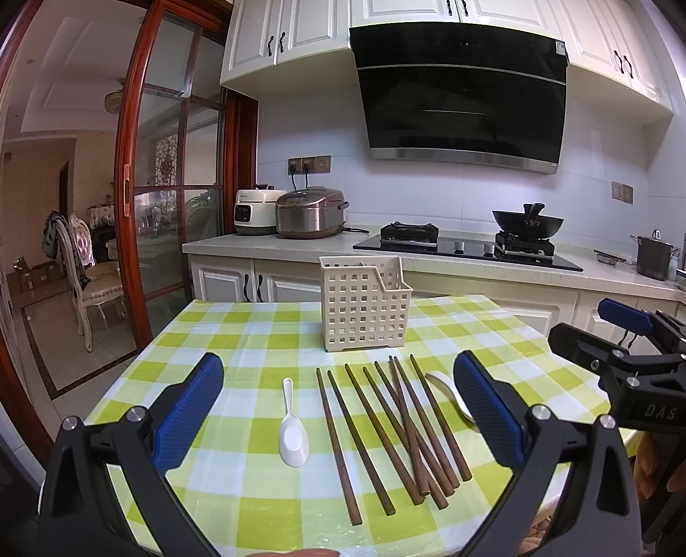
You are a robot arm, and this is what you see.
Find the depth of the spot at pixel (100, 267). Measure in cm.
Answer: 204.0
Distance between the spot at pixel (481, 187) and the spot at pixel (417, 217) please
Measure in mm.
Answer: 358
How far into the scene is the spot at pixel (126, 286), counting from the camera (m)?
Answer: 0.932
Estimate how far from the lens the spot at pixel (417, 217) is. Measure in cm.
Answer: 130.4
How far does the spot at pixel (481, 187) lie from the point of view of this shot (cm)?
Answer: 115.5
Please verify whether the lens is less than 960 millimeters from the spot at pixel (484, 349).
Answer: yes
